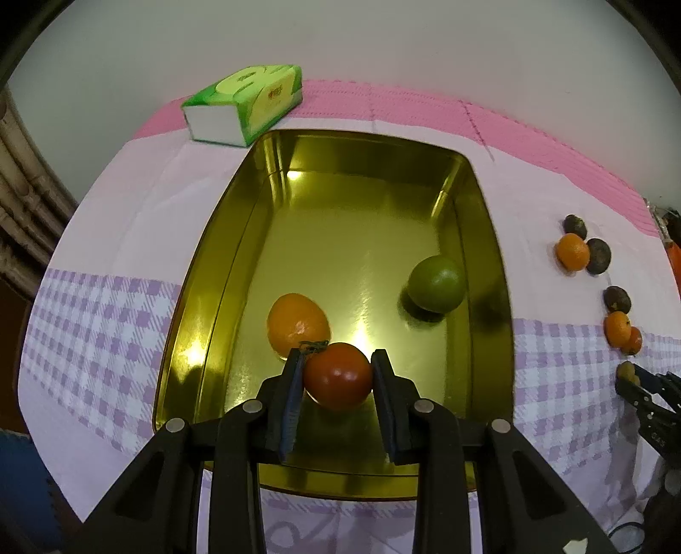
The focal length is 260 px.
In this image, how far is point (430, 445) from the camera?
2.48 inches

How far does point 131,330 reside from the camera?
0.510ft

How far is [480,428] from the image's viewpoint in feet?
0.23

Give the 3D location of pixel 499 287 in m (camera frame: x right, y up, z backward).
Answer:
(0.094, 0.001, -0.132)

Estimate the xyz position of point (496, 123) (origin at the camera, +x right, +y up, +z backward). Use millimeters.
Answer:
(259, 272, -311)

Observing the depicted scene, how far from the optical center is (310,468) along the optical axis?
0.13 meters

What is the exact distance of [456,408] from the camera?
0.14m

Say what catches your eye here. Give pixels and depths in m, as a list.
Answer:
- gold tin (204,273): 0.141 m
- red tomato (338,376): 0.108 m
- green lime (436,284): 0.148 m
- green tissue pack (245,109): 0.213 m

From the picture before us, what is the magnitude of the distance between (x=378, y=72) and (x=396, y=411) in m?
0.47

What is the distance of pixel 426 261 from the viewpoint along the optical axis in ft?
0.51

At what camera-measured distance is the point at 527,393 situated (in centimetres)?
14.5

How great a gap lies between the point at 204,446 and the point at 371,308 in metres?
0.13

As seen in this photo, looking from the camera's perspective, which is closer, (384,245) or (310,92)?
(384,245)

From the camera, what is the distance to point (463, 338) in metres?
0.17

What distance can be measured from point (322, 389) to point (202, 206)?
0.20 m

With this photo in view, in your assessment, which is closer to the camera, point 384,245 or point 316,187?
point 384,245

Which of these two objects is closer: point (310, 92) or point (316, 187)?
point (316, 187)

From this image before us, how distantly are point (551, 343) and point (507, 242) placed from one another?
0.327 ft
